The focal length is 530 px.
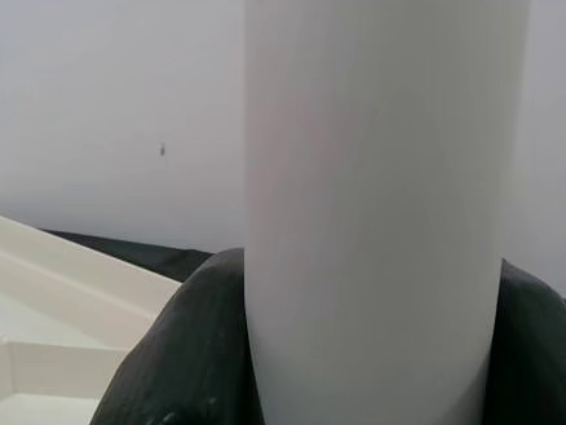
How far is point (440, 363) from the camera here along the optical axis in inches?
2.43

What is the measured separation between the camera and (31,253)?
0.448 metres

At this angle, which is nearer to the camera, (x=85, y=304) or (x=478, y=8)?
(x=478, y=8)

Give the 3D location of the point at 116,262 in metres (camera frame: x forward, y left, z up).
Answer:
(0.404, 0.126, -0.038)

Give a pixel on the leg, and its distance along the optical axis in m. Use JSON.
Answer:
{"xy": [375, 178], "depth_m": 0.057}

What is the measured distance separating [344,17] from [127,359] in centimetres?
4.6

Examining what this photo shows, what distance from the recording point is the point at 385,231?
0.058m

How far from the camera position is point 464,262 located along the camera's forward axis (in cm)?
6.1

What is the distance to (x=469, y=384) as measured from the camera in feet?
0.213

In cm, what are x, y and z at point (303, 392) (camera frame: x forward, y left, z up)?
(6.4, -0.3, -2.2)

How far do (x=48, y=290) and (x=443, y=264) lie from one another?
387 mm

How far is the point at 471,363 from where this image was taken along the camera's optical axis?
0.064 meters

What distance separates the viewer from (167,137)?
510 mm

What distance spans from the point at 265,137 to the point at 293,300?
2.0cm

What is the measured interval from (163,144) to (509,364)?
480 millimetres

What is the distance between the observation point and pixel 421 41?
0.056 meters
